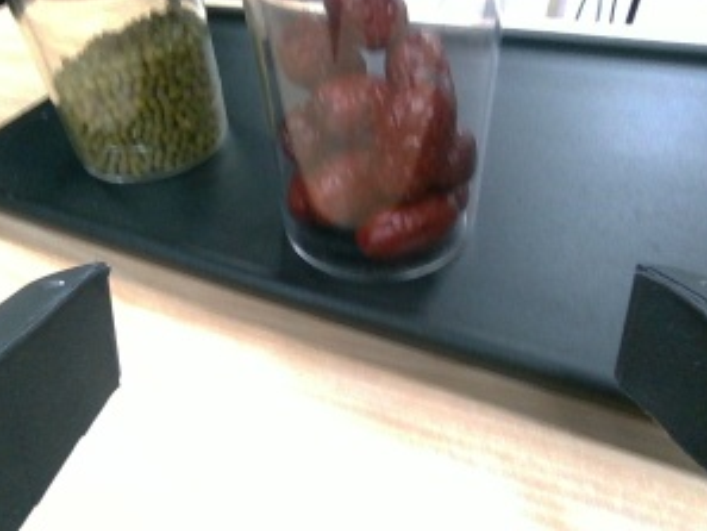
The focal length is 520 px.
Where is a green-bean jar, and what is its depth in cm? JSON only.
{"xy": [127, 72], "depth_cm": 17.5}
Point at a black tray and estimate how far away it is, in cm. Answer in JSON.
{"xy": [639, 186], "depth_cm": 17.5}
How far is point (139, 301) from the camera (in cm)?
16.8
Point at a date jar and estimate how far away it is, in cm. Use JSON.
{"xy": [372, 115], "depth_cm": 12.3}
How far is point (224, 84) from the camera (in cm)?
25.6
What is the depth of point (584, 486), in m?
0.116
